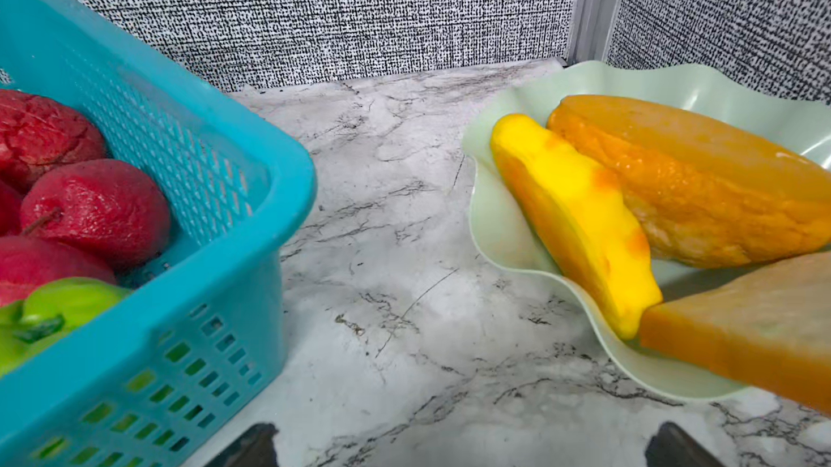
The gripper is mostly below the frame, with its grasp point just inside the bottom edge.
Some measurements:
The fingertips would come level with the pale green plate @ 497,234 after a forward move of 4.0 inches.
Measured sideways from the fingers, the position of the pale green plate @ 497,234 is 0.5 inches to the right.
